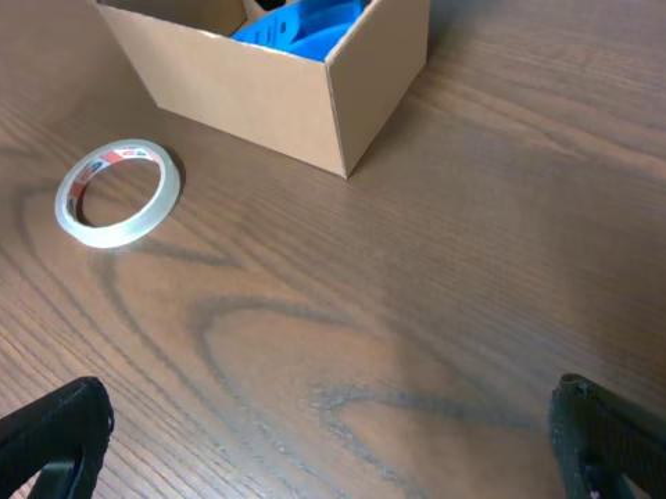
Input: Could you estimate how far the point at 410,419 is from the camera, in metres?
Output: roughly 0.239 m
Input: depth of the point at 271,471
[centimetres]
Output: roughly 23.5 cm
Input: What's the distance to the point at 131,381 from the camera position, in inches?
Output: roughly 10.6 in
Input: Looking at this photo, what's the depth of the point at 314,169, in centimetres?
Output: roughly 33.0 cm
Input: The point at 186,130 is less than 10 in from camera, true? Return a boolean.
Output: false
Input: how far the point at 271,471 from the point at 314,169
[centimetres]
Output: roughly 20.0 cm
